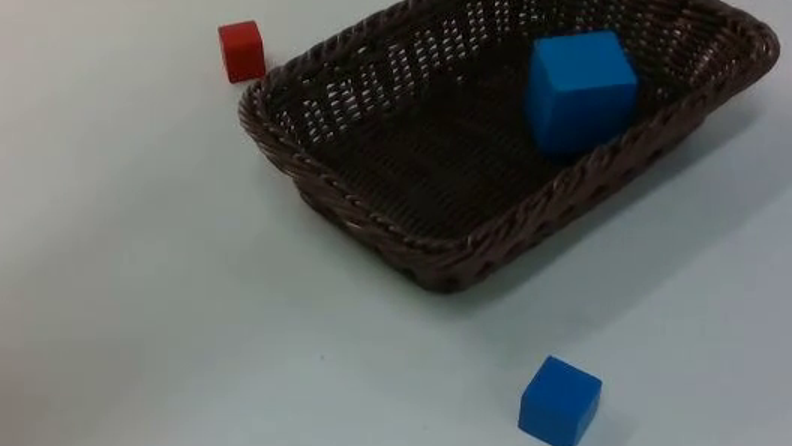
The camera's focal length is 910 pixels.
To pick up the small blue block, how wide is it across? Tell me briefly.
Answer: In reality, the small blue block is 3.4 cm wide.
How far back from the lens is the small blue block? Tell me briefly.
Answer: In this image, the depth of the small blue block is roughly 42.8 cm.
